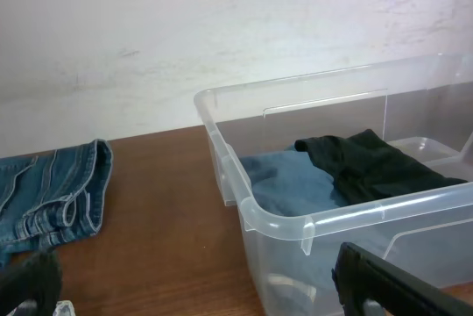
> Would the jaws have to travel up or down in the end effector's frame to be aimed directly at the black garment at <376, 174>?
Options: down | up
down
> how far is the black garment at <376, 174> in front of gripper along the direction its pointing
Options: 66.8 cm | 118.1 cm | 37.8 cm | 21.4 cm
21.4 cm
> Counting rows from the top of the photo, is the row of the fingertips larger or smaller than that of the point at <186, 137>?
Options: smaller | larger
larger
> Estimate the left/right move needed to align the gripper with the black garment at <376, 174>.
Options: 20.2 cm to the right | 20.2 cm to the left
20.2 cm to the right
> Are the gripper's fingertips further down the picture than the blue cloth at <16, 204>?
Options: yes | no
yes
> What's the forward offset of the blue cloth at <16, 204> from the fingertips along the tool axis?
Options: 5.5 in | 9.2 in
9.2 in
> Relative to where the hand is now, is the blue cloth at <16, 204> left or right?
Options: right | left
left
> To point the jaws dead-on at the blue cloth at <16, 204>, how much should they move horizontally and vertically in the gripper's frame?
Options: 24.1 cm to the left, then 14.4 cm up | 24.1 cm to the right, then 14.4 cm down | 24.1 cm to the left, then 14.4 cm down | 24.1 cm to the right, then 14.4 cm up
24.1 cm to the left, then 14.4 cm down
